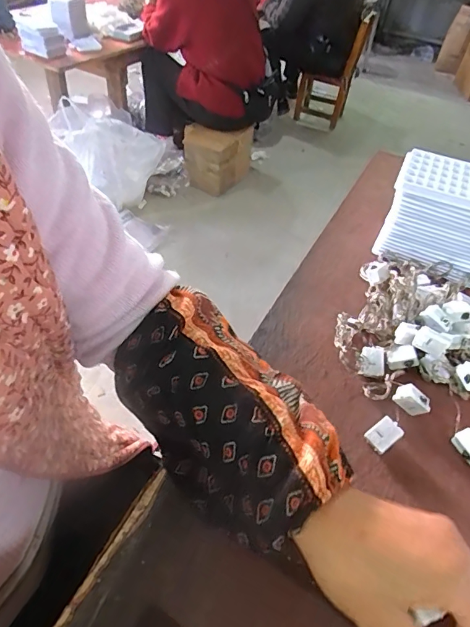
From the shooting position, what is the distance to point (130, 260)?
0.986 ft

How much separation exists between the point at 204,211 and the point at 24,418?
178.2 cm

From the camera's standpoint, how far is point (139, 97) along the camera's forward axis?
2.253m

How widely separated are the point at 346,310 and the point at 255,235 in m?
1.480

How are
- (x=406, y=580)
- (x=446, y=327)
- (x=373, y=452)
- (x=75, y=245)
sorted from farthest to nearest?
(x=446, y=327) → (x=373, y=452) → (x=75, y=245) → (x=406, y=580)

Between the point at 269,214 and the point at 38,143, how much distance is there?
5.859ft

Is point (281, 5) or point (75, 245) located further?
point (281, 5)

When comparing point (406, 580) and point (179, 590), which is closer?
point (406, 580)

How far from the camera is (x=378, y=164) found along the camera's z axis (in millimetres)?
688

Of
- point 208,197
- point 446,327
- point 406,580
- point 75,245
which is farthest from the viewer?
point 208,197

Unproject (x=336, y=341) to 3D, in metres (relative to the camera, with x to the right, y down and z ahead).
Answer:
(0.099, 0.027, 0.419)

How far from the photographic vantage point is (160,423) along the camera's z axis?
0.321 metres

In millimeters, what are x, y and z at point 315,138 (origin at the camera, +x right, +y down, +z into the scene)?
(477, -1033, 2539)

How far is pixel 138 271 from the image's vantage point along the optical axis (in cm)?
30.7

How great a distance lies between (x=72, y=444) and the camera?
13.36 inches

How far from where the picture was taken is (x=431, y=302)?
1.450ft

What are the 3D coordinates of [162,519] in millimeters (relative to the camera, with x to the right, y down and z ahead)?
(-52, 148, 308)

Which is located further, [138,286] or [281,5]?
[281,5]

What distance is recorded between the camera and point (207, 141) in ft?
5.845

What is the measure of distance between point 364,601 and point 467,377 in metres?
0.225

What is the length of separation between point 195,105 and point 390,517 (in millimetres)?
1787

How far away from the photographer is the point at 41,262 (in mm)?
229

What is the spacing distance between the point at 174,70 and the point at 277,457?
1886mm
